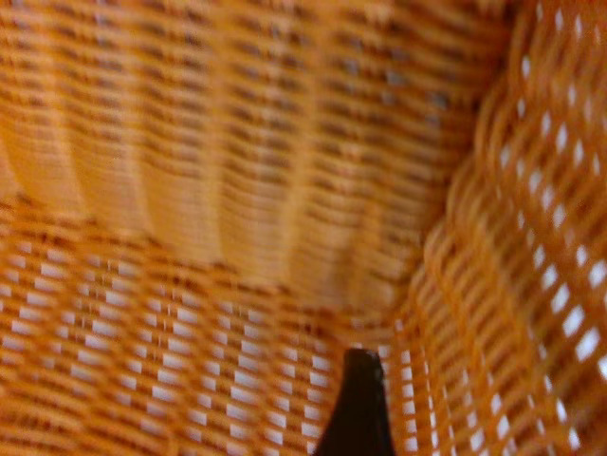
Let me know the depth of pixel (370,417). Approx. 96 millimeters
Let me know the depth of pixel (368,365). Approx. 114 millimeters
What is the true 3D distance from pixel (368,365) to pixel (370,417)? Approx. 19 millimeters
